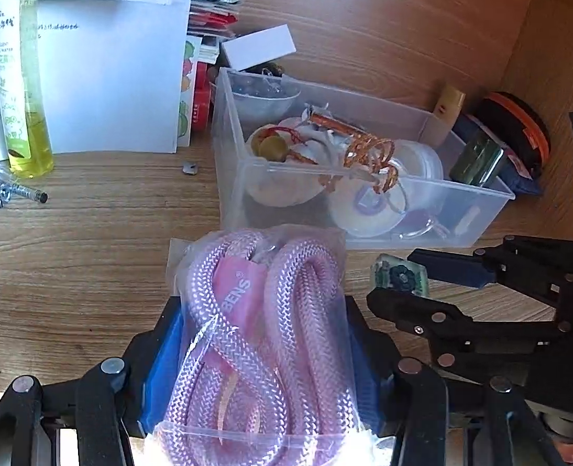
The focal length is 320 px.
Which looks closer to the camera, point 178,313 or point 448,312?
point 178,313

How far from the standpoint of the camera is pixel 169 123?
0.263 meters

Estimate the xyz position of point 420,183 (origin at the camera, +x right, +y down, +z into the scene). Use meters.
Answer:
(0.090, -0.032, 0.201)

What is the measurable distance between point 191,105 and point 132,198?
0.351 ft

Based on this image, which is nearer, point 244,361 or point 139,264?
point 244,361

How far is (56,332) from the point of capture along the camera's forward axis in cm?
13.9

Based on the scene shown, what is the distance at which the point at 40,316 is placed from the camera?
0.140m

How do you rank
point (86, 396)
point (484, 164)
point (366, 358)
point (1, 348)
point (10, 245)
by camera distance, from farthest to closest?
point (484, 164) → point (10, 245) → point (1, 348) → point (366, 358) → point (86, 396)

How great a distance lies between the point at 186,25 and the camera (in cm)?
20.2

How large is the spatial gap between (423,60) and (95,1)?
0.442m

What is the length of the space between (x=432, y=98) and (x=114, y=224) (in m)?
0.498

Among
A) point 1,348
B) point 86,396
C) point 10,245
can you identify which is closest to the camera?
point 86,396

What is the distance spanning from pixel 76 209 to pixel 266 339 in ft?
0.620

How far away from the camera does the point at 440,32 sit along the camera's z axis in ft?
1.246

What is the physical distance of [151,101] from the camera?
0.797ft

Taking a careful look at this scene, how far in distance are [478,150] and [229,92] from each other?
8.73 inches

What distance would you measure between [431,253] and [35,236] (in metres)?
0.266

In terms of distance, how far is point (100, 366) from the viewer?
0.072 m

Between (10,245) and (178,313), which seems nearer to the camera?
(178,313)

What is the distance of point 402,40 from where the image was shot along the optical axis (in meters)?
0.382

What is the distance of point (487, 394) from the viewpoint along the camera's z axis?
6.6cm

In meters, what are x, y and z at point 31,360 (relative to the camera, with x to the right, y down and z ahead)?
(-0.134, 0.070, 0.121)

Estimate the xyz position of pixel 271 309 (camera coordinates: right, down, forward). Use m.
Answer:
(-0.005, 0.025, 0.105)
